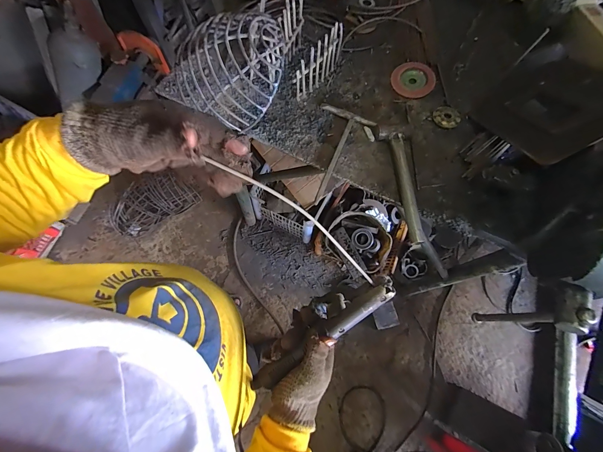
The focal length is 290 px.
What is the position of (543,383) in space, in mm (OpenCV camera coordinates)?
(996, 649, 1211)

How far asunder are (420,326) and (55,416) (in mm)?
1350

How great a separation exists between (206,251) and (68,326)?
1.230m

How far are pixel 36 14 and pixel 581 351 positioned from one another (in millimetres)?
2574

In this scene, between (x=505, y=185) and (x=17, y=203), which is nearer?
(x=17, y=203)

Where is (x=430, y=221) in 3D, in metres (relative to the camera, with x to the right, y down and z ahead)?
(0.600, -0.024, 1.360)

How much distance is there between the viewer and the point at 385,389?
1.244 m

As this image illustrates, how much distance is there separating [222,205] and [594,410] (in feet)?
5.027

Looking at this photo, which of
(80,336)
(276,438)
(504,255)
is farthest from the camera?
(504,255)

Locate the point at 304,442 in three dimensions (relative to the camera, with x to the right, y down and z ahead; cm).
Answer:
(0.3, 27.6, 37.9)

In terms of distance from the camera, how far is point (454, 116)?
0.599 meters

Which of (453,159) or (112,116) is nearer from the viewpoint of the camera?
(112,116)

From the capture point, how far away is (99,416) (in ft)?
0.605

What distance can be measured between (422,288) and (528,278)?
59.1 cm

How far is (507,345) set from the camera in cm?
127.6

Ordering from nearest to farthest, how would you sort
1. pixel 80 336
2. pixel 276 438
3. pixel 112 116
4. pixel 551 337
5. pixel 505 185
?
pixel 80 336
pixel 112 116
pixel 276 438
pixel 505 185
pixel 551 337

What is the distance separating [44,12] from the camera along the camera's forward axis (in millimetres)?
1085

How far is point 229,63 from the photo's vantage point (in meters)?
0.620

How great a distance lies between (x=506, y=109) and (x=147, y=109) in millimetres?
616

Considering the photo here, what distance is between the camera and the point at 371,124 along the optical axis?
23.28 inches

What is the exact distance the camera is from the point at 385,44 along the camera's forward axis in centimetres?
65.8

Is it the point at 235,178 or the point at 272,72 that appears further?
the point at 272,72

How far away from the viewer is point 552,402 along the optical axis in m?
1.162
